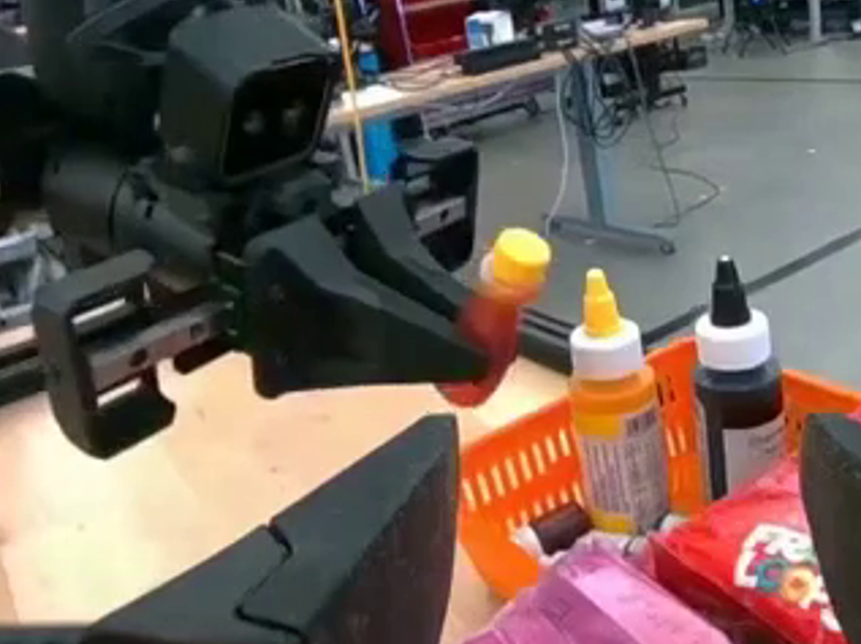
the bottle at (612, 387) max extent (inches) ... 4.2
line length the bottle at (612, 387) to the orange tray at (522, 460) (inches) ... 2.3
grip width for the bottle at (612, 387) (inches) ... 1.3
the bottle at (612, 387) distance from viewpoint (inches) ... 13.2
